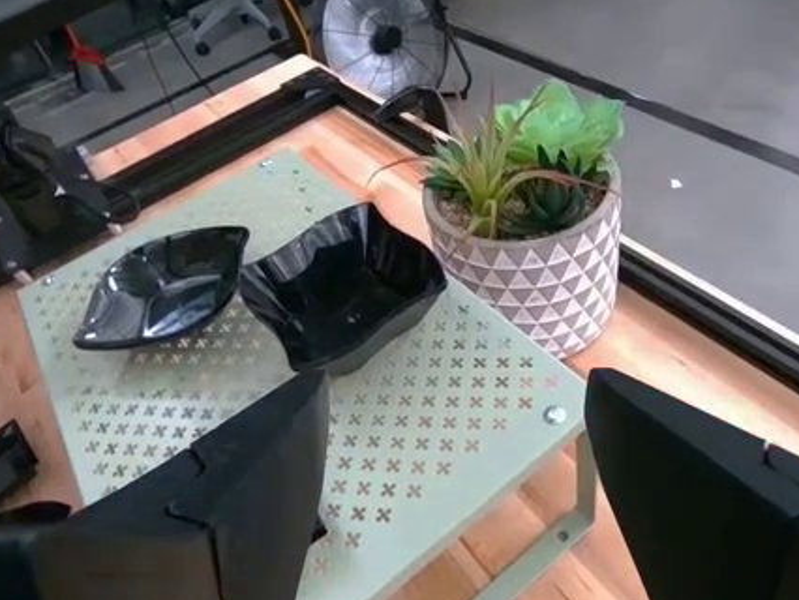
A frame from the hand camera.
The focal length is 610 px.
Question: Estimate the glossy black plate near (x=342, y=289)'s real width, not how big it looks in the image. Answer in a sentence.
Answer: To fit around the glossy black plate near (x=342, y=289), the fingers should spread 8.2 cm.

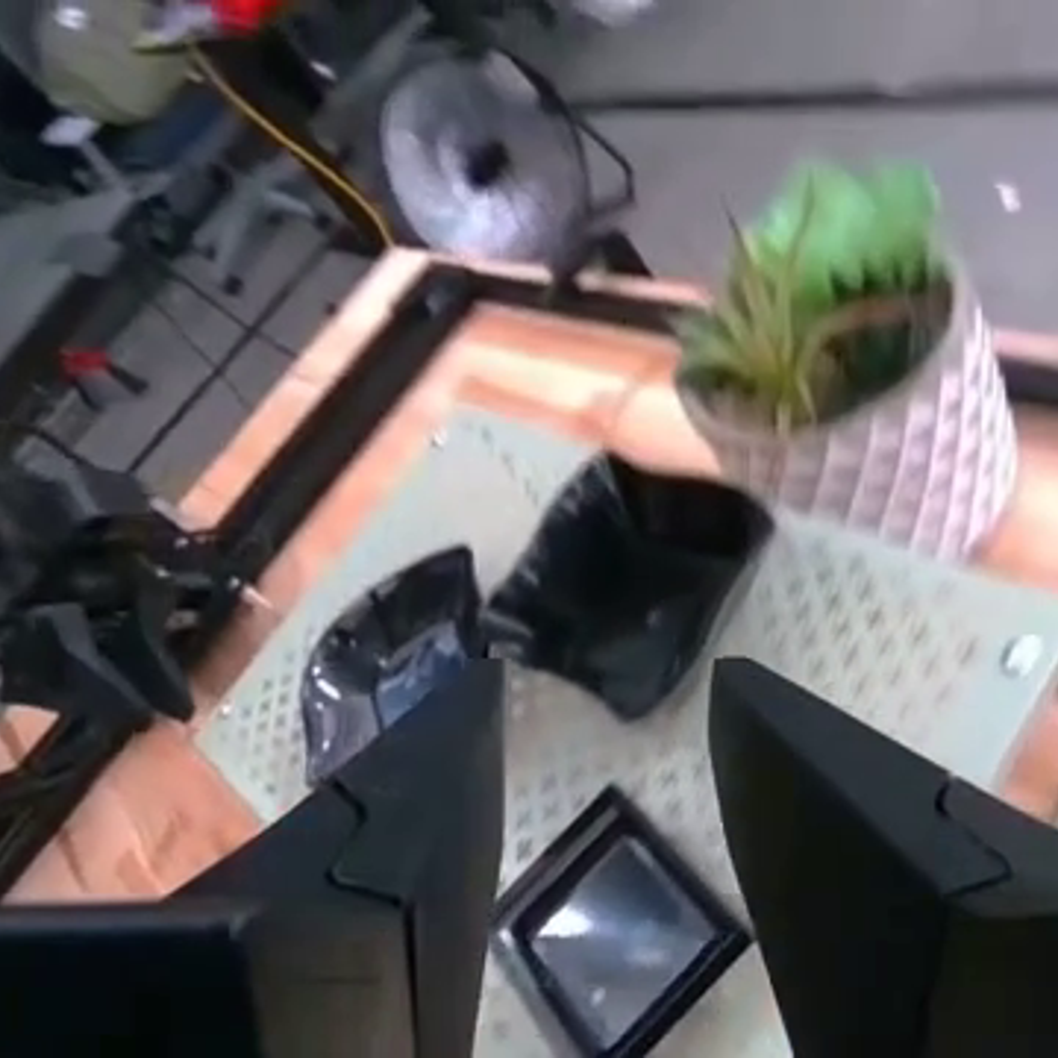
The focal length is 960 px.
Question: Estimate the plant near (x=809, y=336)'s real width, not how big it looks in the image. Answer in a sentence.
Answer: To fit around the plant near (x=809, y=336), the fingers should spread 8.8 cm.

